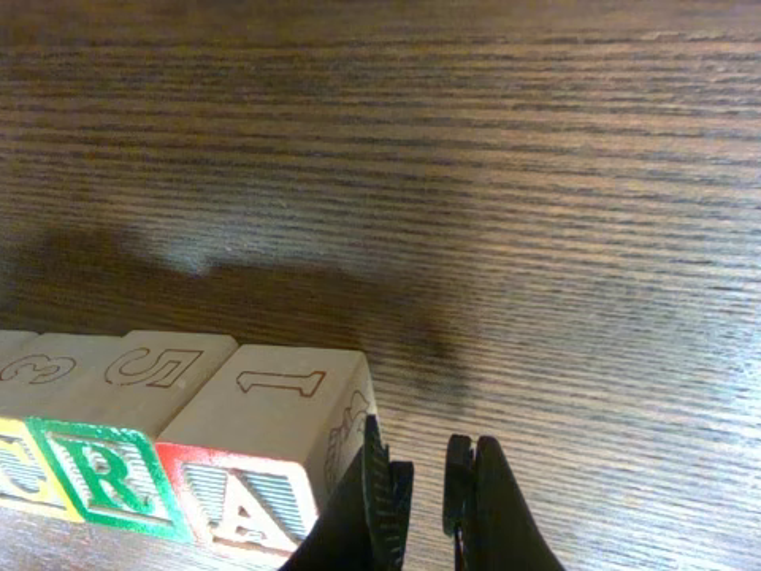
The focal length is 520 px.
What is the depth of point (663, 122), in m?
0.07
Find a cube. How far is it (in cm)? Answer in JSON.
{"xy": [260, 443], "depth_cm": 8.6}
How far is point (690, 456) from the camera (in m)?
0.10
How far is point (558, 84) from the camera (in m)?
0.07
